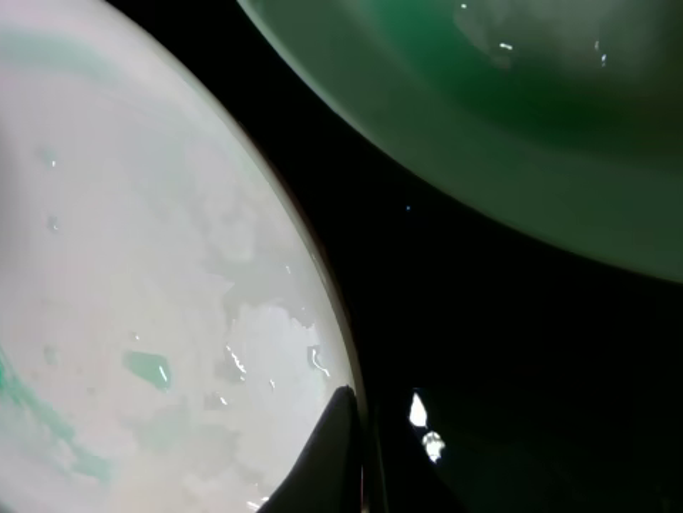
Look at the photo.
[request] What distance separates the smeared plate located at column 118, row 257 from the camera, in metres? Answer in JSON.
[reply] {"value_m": 0.124}
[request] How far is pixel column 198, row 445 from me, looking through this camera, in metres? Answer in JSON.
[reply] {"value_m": 0.133}
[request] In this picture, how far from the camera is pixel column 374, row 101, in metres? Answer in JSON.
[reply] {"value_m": 0.088}
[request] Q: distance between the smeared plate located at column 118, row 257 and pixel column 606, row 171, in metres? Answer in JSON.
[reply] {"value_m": 0.116}
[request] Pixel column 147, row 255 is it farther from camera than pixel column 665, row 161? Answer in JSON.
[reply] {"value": true}
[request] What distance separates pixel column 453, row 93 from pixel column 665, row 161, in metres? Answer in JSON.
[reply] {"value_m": 0.039}
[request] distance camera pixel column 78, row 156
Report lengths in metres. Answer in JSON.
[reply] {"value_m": 0.118}
